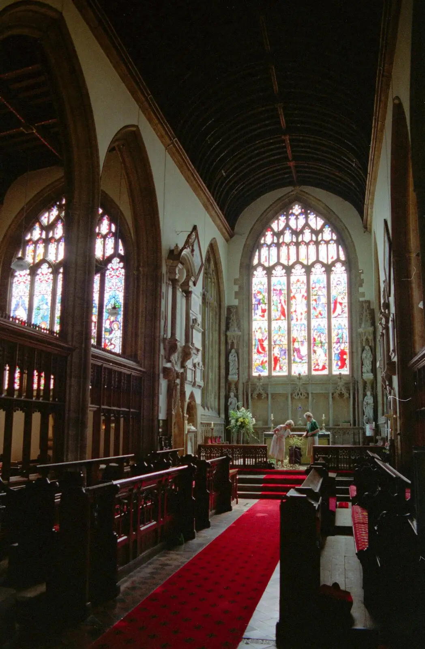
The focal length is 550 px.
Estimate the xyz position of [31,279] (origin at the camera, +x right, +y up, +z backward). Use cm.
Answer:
(-503, 124, -1530)

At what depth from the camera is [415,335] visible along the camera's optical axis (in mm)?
10523

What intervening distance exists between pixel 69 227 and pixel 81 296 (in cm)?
125

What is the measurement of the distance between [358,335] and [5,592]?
16.0 m

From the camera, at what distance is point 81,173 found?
9.72m

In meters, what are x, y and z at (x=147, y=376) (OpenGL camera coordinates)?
(-1.46, -1.16, -12.40)

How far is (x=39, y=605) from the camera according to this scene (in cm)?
423

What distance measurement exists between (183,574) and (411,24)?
7368 millimetres

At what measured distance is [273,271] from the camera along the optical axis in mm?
20000

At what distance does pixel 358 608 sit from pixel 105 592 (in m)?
2.06

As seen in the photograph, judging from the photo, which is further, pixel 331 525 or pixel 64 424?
pixel 64 424

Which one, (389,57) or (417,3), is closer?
(417,3)

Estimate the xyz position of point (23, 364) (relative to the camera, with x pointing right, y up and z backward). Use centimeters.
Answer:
(-281, -59, -817)

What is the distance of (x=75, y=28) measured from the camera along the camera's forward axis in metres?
9.24

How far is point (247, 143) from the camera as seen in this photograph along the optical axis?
1636 cm

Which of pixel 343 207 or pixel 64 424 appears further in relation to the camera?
pixel 343 207

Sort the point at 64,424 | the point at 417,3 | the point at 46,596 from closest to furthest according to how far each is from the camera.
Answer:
the point at 46,596 < the point at 417,3 < the point at 64,424

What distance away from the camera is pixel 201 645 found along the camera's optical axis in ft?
12.2

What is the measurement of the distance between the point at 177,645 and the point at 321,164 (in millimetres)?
16186

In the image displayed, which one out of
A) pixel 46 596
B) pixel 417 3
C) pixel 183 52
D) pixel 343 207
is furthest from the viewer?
pixel 343 207

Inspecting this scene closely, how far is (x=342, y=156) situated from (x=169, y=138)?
575 cm

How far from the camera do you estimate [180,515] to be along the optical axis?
7285 mm

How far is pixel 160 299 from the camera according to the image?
1284 centimetres
